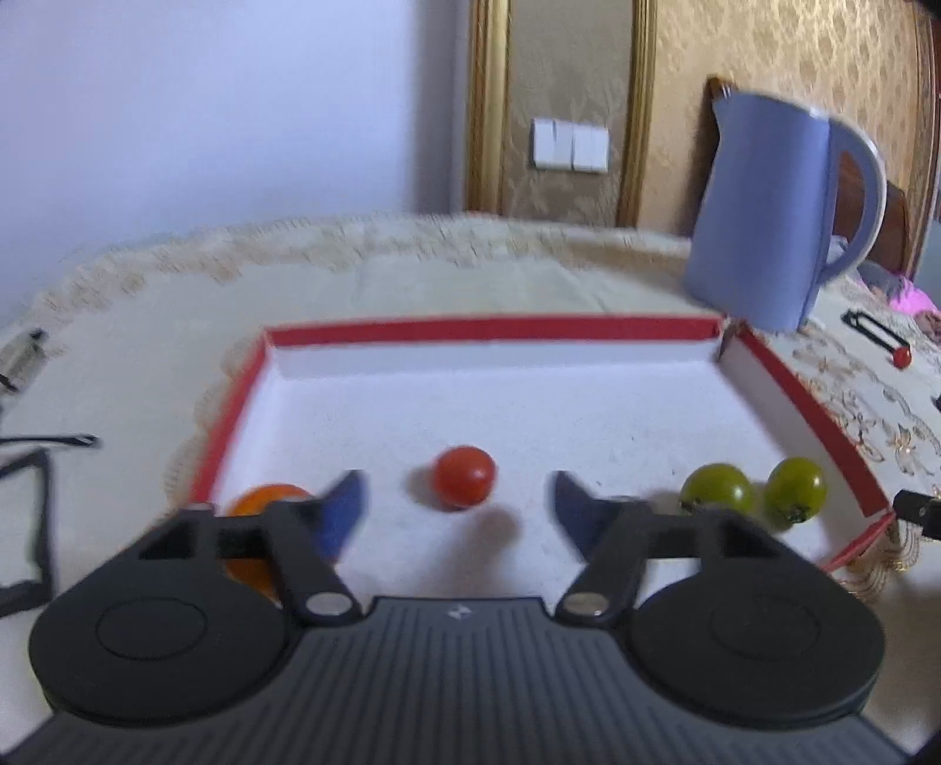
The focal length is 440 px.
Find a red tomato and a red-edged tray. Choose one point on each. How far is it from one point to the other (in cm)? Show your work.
Red tomato: pixel (463, 477), depth ≈ 17.0 cm
Red-edged tray: pixel (494, 328), depth ≈ 25.4 cm
Offset across the image ≈ 7.0 cm
Depth offset = 25.4 - 17.0 = 8.4 cm
Distance = √(offset across the image² + depth offset²) = √(7.0² + 8.4²) = 10.9 cm
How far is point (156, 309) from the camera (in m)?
0.330
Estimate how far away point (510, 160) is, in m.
0.751
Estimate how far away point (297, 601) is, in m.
0.060
